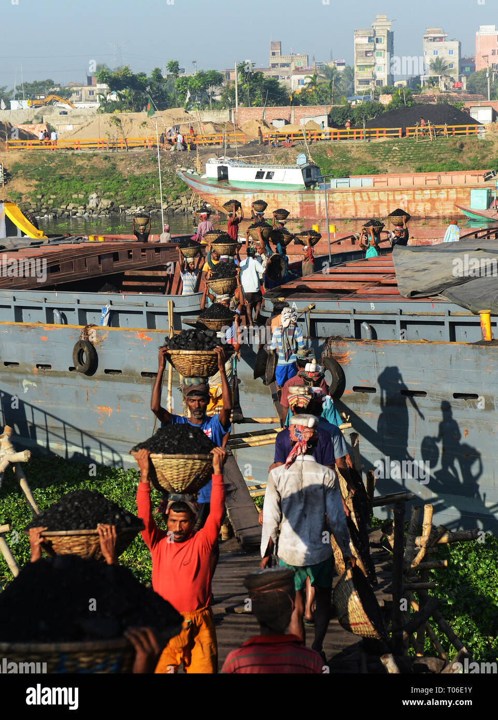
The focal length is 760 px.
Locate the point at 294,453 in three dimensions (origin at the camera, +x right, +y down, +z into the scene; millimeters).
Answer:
(345, 709, 5762)

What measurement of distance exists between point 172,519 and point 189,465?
52 centimetres

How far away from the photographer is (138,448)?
5520 mm

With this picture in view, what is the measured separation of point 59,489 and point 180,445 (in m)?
9.53

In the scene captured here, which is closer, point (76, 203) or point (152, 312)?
point (152, 312)

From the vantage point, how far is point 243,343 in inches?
532

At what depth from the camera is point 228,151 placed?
243 ft

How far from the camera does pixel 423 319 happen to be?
13.0 meters

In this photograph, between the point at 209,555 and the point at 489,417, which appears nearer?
the point at 209,555

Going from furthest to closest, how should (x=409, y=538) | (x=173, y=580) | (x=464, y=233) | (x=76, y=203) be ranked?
(x=76, y=203) → (x=464, y=233) → (x=409, y=538) → (x=173, y=580)

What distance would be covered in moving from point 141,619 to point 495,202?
127 ft

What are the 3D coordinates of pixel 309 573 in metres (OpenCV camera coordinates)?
(0.46, 1.61, 5.75)

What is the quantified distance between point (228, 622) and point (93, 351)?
31.6 ft

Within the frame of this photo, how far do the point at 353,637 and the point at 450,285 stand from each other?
21.0ft

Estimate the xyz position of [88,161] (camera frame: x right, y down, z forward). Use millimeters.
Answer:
(-16591, -20591, 78812)

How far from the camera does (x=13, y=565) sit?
8039 mm

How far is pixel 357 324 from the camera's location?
45.1 feet

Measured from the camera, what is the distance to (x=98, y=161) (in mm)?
78812

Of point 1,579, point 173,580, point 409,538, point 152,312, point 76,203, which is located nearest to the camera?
point 173,580

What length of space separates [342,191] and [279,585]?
145 feet

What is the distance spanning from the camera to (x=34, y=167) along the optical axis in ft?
258

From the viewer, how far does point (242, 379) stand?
1426 cm

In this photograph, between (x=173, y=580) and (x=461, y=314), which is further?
(x=461, y=314)
